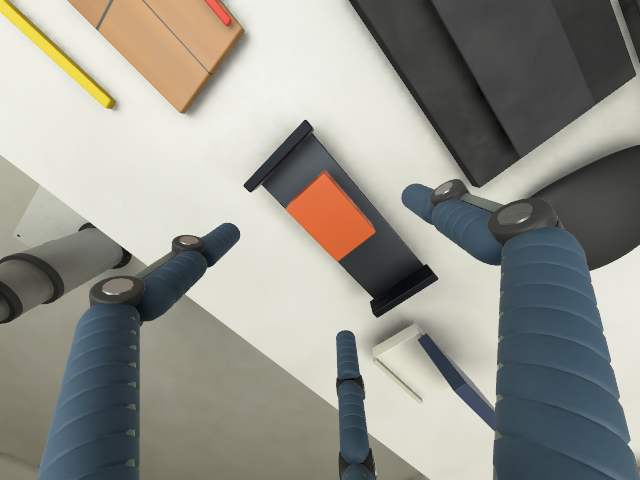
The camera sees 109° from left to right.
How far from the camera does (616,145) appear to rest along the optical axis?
28.7cm

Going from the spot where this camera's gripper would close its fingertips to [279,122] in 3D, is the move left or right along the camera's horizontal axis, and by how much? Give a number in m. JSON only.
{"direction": "left", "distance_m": 0.058}

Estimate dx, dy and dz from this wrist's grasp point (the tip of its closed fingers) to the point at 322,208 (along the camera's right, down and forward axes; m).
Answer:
(-0.003, -0.051, 0.089)

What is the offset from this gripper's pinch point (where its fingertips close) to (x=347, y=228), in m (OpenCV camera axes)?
(0.026, -0.029, 0.097)

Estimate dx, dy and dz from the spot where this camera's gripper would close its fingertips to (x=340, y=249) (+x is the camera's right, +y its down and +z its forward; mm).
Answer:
(19, -4, 108)

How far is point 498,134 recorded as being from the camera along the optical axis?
0.892 ft

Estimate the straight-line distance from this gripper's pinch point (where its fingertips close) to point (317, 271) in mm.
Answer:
213

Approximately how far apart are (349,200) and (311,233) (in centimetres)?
5.7

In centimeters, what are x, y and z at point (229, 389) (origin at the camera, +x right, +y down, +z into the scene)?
(-66.0, 109.0, 167.1)

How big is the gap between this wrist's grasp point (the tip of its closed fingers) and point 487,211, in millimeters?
105

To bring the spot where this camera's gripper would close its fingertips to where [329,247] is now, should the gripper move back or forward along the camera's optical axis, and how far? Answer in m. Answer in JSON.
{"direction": "forward", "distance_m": 0.107}

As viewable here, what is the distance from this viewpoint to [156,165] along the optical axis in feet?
1.049

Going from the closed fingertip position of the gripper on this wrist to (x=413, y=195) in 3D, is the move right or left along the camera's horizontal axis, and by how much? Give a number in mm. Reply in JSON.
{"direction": "right", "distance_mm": 46}

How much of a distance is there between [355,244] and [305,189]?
8.6cm

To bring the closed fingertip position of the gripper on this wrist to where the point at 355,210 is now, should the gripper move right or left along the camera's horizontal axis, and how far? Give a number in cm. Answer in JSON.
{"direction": "right", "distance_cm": 3.4}

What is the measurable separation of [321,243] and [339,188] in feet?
0.219

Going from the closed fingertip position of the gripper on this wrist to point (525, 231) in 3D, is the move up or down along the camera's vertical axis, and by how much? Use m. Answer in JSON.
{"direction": "up", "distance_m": 0.018}

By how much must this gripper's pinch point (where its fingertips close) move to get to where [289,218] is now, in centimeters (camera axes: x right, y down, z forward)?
(-5.1, -4.8, 17.6)

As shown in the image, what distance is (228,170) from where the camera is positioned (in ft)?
1.045

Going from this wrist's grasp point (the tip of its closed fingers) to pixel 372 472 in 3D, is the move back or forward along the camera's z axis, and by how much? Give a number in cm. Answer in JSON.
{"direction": "back", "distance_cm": 5.3}
